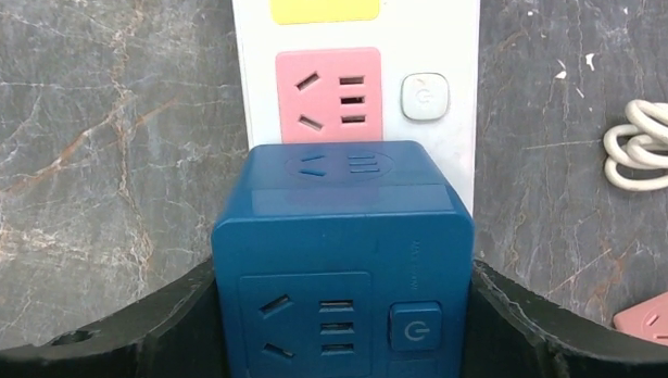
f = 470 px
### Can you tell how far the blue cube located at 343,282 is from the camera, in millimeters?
104 mm

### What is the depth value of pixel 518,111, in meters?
0.276 m

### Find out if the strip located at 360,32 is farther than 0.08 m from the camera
Yes

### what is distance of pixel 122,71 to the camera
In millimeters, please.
217 mm

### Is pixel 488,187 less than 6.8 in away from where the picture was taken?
No

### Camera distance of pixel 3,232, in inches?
8.0 in

